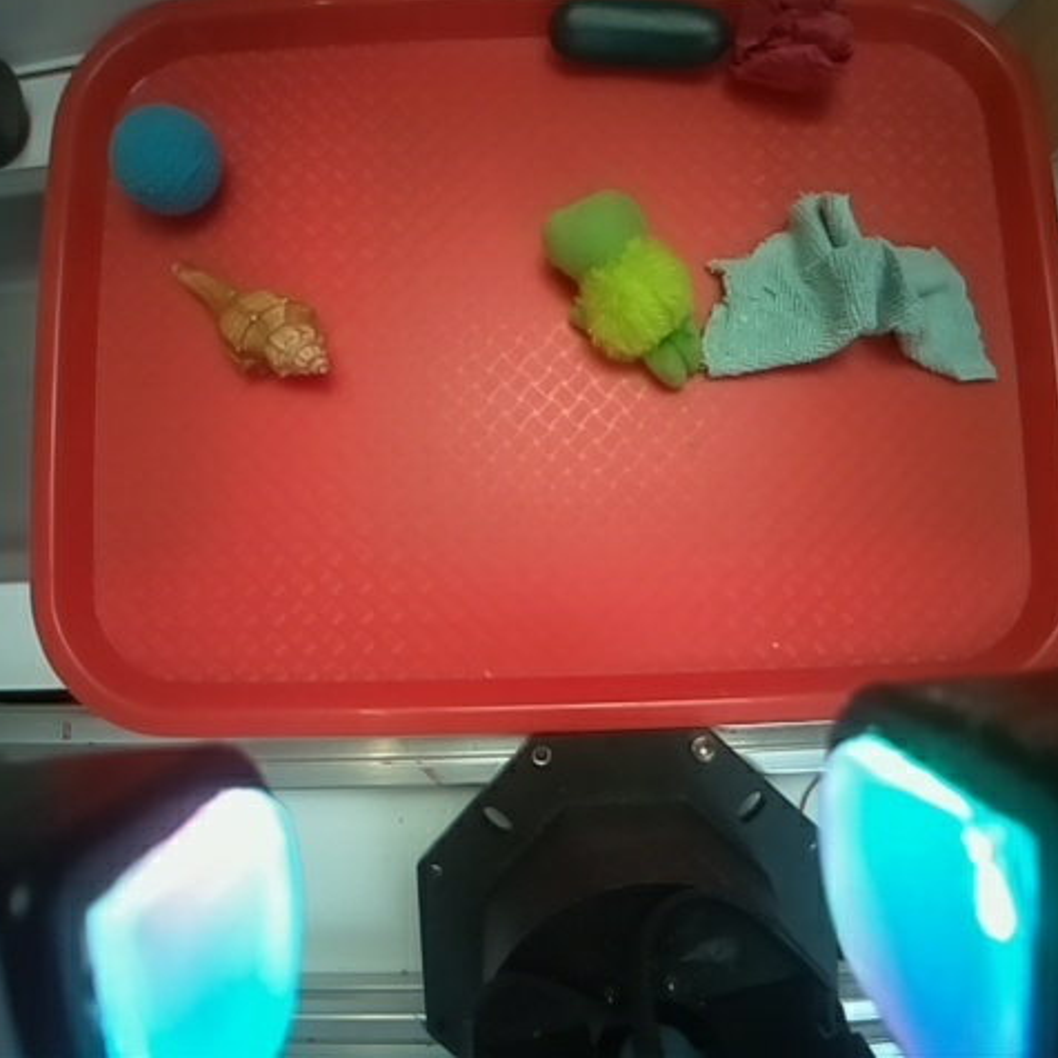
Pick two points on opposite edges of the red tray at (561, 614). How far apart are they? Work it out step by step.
True size: about 26.2 cm
Edge pixels: (563, 70), (563, 725)
Size in pixels = 725 - 70 = 655 px
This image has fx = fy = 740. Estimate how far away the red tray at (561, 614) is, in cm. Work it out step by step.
Depth = focal length * true size / size in pixels = 740 * 26.2 / 655 = 29.6 cm
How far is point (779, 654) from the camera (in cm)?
28.3
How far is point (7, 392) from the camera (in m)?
0.29
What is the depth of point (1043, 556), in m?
0.28
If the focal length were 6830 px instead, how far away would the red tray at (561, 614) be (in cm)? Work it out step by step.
Depth = focal length * true size / size in pixels = 6830 * 26.2 / 655 = 273.2 cm
